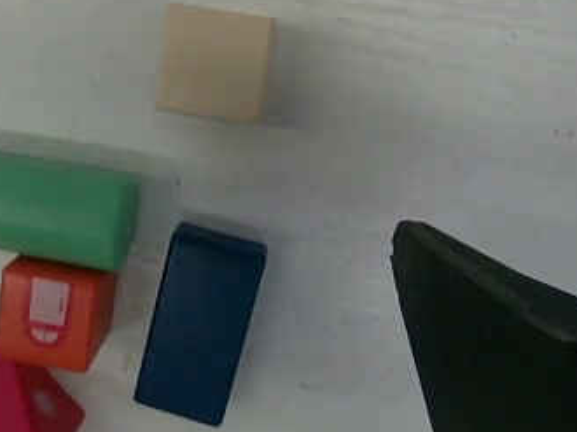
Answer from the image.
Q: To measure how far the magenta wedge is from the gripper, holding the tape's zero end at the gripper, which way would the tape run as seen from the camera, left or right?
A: left
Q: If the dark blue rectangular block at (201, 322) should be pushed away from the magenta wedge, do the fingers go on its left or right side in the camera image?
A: left
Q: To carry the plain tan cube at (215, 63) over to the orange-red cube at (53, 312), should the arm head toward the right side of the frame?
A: no
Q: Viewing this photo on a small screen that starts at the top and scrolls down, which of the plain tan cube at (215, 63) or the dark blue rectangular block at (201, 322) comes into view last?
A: the dark blue rectangular block
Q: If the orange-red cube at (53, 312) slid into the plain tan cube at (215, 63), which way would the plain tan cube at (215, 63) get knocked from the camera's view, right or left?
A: right
